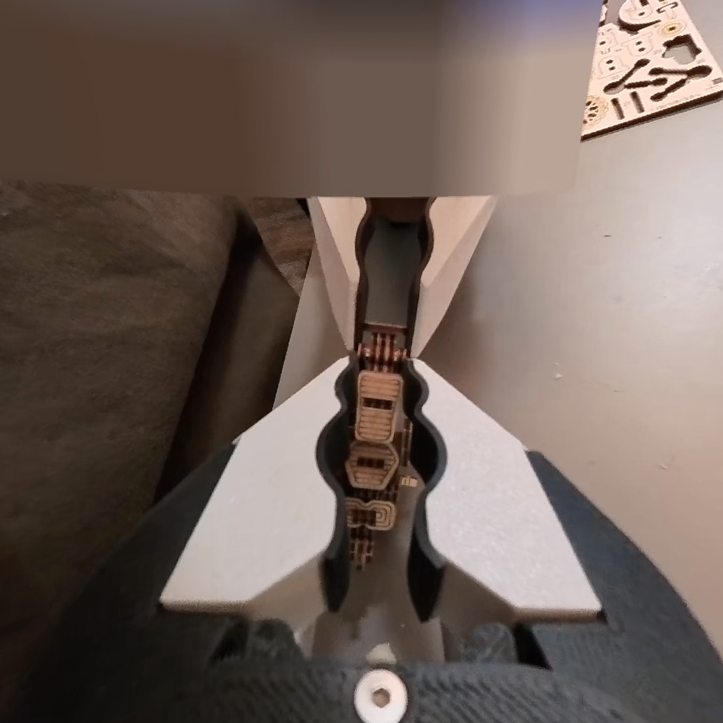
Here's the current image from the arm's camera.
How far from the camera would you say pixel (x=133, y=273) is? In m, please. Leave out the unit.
0.195
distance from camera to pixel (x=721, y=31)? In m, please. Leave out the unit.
0.254
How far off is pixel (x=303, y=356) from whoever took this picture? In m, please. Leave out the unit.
0.255
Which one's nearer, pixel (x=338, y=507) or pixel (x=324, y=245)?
pixel (x=338, y=507)
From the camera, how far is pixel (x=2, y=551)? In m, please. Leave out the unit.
0.133
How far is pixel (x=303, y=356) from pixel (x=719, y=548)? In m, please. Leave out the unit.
0.206
